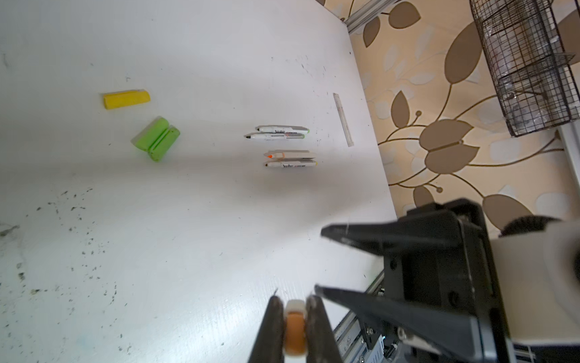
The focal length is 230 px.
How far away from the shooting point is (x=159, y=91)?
0.266 m

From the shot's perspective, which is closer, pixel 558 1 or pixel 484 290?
pixel 484 290

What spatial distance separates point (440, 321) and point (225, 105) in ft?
1.065

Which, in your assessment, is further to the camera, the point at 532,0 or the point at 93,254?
the point at 532,0

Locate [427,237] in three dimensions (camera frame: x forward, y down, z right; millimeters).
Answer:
(130, 31, 81)

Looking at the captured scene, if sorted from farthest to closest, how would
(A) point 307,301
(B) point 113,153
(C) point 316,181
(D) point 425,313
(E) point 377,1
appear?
(E) point 377,1 > (C) point 316,181 > (B) point 113,153 > (D) point 425,313 > (A) point 307,301

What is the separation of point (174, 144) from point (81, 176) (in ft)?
0.289

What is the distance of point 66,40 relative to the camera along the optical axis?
216mm

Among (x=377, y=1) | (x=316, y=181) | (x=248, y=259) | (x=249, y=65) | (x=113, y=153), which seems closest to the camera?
(x=113, y=153)

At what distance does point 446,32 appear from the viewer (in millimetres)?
630

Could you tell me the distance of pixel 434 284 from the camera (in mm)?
148

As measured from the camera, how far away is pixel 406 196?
749mm

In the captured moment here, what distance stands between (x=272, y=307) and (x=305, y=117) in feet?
1.375

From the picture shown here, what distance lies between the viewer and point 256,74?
39.0 centimetres

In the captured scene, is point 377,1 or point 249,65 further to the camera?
point 377,1

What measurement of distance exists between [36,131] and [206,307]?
215 millimetres

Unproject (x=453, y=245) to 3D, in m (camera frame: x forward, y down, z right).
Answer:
(0.132, 0.036, 0.098)

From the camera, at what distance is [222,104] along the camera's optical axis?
32.6 centimetres

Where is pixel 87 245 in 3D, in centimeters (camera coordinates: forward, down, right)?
(19.7, 5.1, -17.3)

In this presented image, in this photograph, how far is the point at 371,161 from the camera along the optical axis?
0.659m

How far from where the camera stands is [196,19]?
1.068ft

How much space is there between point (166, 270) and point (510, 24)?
2.612 feet

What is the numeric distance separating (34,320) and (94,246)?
0.178 ft
